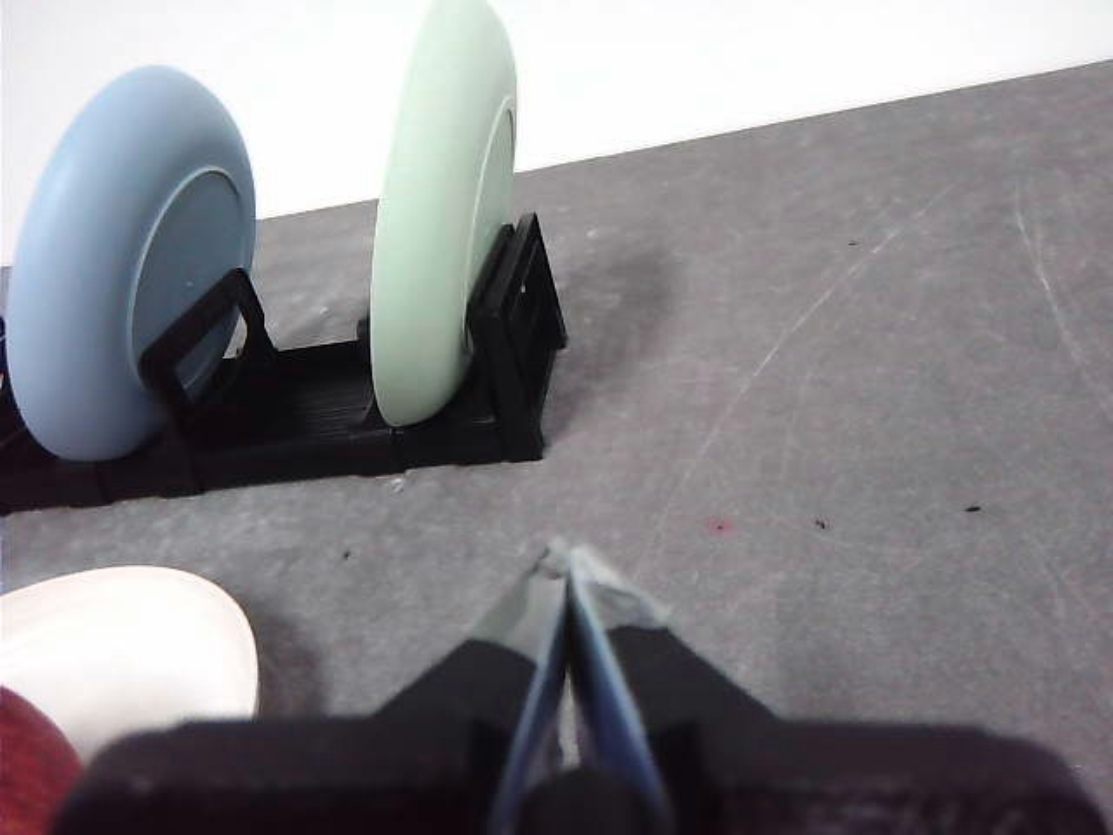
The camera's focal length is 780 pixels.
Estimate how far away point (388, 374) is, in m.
0.311
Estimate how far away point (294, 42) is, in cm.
72.2
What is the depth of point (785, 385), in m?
0.370
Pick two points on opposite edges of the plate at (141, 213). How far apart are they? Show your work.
Real span: about 17.9 cm
Edges: (30, 430), (213, 96)
Span in the image = sqrt((213 - 30)^2 + (430 - 96)^2) = 381 px
